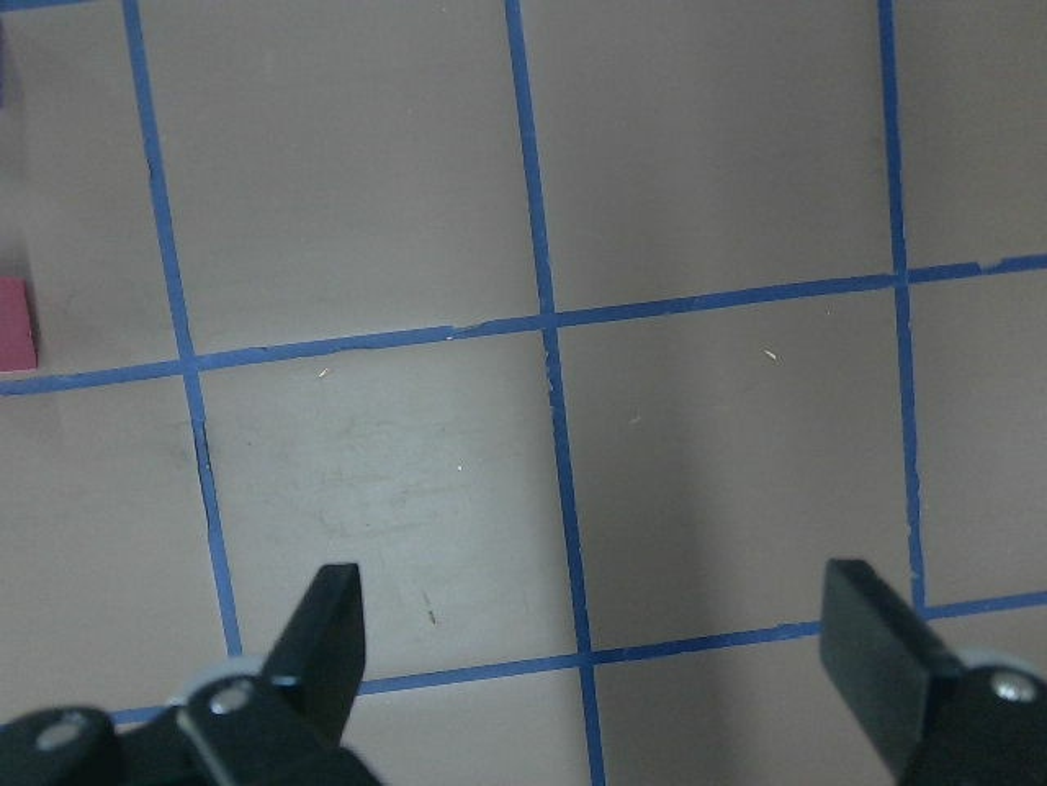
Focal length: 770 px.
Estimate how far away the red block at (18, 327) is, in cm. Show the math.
Physical size: about 6.0 cm
Endpoints: (18, 279), (18, 370)
Size in pixels = 370 - 279 = 91 px
Distance from the camera = focal length * physical size / size in pixels = 770 * 6.0 / 91 = 50.8 cm
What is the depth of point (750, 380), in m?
0.520
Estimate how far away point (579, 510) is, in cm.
52.6
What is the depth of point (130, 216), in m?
0.494
